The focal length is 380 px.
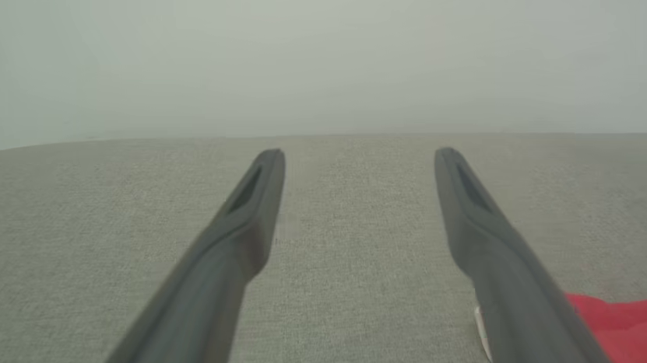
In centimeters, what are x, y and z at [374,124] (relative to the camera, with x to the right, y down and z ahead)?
(9.2, -10.5, 68.0)

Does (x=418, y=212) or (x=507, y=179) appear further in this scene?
(x=507, y=179)

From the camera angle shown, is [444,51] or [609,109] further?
[609,109]

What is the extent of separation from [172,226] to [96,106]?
438mm

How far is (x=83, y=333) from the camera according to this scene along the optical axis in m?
0.253

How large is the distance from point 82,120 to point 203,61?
232 millimetres

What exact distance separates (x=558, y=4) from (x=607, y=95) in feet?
0.774

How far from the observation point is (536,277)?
0.063m

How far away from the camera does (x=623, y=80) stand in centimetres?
65.8

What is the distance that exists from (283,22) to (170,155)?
0.911 feet

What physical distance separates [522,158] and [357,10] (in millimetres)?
339

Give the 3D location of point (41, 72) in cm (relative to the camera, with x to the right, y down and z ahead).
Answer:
(-43.5, -17.0, 61.9)

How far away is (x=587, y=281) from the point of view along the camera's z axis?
267mm

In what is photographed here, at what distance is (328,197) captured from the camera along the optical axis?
1.170 ft

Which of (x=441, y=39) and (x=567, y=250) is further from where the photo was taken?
(x=441, y=39)

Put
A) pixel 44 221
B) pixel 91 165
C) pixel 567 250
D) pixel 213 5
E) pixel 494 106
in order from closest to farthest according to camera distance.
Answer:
pixel 567 250, pixel 44 221, pixel 91 165, pixel 213 5, pixel 494 106

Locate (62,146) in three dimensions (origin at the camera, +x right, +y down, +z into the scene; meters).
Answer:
(-0.298, -0.042, 0.470)

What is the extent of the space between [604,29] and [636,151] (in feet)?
1.025

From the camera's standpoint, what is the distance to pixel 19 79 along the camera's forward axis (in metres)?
0.626

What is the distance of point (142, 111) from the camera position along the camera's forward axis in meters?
0.659

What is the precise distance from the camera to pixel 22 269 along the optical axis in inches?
11.71

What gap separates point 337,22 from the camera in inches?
22.85

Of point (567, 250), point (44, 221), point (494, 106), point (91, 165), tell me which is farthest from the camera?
point (494, 106)
